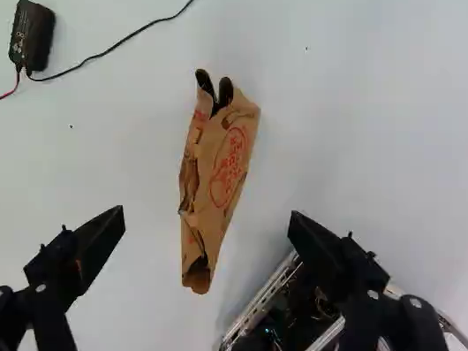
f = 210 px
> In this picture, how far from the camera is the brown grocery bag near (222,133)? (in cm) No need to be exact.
39 cm from the camera.
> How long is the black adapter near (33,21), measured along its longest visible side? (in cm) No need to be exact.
Estimated 18 cm.
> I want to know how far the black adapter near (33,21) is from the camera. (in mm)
It's about 576 mm away.
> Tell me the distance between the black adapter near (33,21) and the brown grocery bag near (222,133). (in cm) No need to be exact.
The distance is about 64 cm.
